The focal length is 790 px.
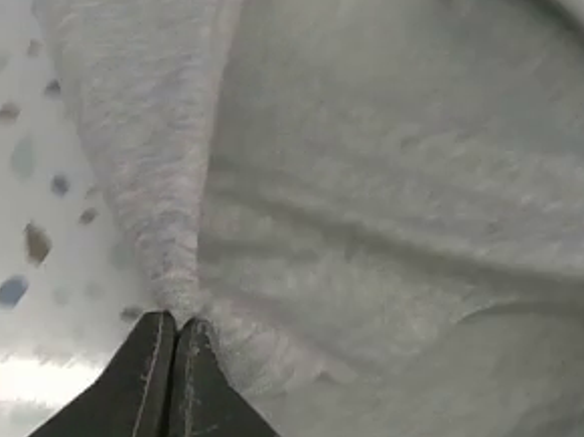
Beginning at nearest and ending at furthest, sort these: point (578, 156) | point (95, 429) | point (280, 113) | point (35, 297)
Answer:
1. point (95, 429)
2. point (35, 297)
3. point (280, 113)
4. point (578, 156)

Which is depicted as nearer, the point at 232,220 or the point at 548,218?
the point at 232,220

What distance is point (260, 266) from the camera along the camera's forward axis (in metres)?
0.394

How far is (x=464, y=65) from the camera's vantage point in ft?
1.453

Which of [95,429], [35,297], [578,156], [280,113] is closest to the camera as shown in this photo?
[95,429]

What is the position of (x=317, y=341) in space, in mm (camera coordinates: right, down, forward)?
(12, 62, 404)

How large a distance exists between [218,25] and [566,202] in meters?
0.204

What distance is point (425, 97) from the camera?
0.434 meters

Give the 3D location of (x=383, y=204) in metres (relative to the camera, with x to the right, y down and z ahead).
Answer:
(0.046, -0.007, 0.411)

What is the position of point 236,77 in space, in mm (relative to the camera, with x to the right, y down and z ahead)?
(-28, -71, 396)

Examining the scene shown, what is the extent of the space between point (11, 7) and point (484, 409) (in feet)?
1.057

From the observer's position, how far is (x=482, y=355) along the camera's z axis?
43.5 cm

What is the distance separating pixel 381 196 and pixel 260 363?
106mm

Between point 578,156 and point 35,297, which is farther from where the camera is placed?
point 578,156

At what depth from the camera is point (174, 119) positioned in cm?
37.0

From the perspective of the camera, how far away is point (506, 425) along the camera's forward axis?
442 millimetres

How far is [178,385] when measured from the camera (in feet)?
0.354

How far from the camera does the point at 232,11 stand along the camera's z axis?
394 mm

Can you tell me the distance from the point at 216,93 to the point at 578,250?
0.661 feet

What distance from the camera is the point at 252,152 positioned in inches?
15.53

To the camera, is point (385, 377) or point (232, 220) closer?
point (232, 220)

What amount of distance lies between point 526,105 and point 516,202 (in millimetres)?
58

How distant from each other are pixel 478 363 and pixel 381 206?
10.3cm
